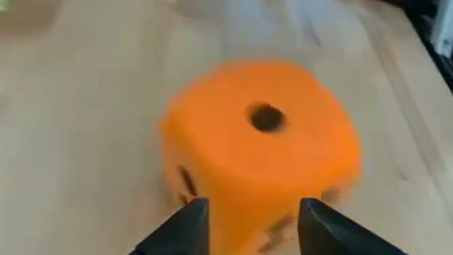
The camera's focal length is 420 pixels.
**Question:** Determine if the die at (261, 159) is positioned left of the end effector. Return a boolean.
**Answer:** false

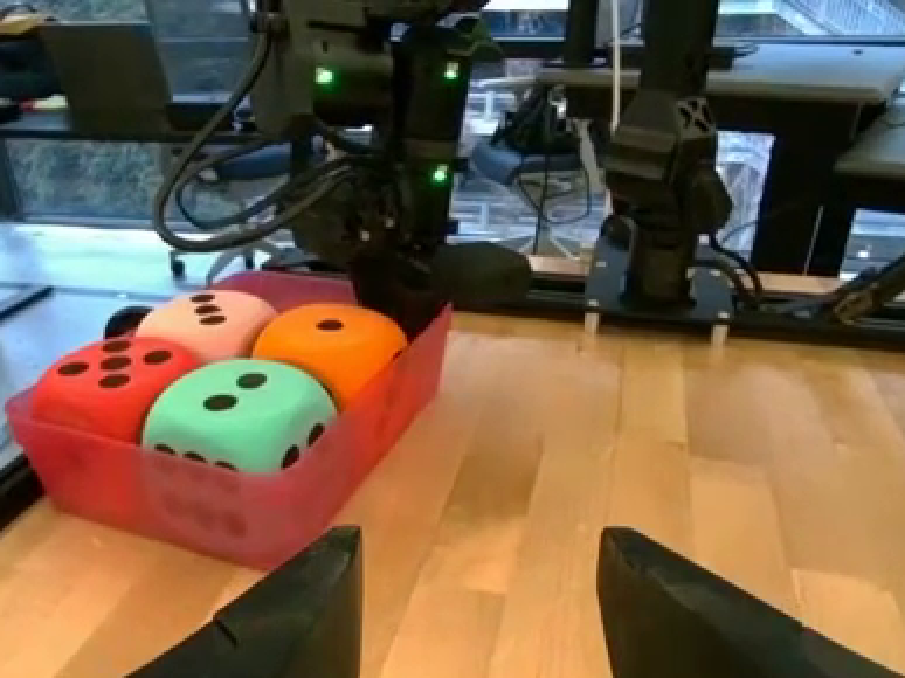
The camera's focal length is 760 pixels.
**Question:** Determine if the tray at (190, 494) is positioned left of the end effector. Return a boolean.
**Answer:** true

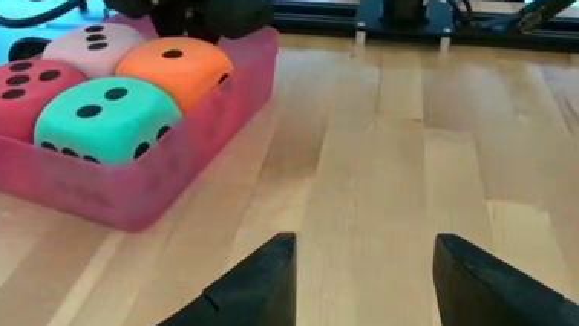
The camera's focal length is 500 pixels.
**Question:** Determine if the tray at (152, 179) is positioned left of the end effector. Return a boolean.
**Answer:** true

